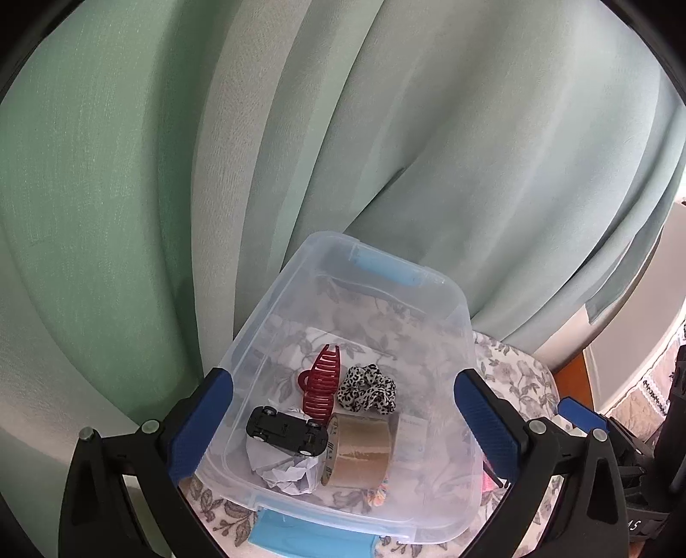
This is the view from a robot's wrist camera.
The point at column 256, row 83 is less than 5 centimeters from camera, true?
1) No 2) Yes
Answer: 1) No
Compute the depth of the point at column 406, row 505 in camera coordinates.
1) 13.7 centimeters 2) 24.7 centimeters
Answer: 2) 24.7 centimeters
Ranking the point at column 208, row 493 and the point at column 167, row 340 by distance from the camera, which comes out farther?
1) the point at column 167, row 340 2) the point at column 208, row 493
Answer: 1) the point at column 167, row 340
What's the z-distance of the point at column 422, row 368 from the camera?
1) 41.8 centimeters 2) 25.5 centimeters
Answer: 1) 41.8 centimeters
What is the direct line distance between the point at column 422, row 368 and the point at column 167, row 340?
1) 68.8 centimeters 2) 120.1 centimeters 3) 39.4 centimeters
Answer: 3) 39.4 centimeters
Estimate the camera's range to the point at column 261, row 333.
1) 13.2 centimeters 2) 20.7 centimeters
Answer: 2) 20.7 centimeters
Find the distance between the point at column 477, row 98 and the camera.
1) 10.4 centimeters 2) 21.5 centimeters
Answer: 2) 21.5 centimeters
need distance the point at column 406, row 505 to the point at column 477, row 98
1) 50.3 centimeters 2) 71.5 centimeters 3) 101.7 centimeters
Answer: 1) 50.3 centimeters
